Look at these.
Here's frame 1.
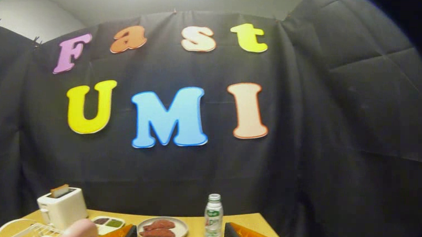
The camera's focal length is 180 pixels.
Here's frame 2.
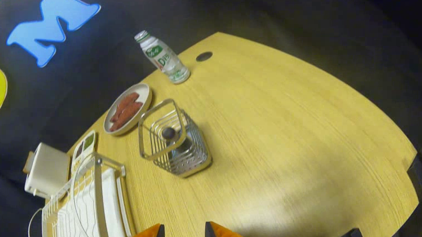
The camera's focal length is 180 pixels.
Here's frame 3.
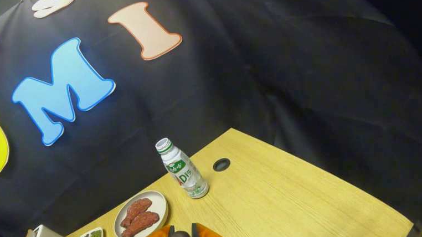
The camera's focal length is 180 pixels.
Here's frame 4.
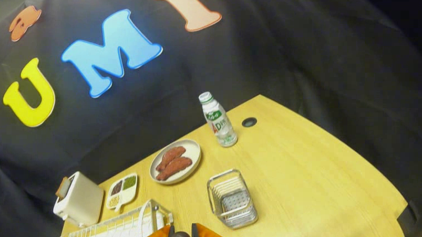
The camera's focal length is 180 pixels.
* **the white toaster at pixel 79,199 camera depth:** 453 mm.
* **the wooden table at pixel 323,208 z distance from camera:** 254 mm.
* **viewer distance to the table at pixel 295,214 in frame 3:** 264 mm.
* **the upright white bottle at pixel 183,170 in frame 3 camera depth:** 380 mm.
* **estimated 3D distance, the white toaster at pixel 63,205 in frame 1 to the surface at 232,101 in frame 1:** 872 mm.
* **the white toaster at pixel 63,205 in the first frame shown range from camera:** 427 mm.
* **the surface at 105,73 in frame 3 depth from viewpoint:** 507 mm.
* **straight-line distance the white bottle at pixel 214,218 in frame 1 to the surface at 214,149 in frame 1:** 359 mm.
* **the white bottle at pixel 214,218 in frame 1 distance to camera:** 490 mm.
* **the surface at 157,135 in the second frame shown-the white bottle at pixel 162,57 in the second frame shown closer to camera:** The surface at 157,135 in the second frame shown.
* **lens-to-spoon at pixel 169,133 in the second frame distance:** 243 mm.
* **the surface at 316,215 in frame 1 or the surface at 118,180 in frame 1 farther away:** The surface at 118,180 in frame 1.
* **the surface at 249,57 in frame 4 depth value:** 709 mm.
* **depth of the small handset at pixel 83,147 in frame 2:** 534 mm.
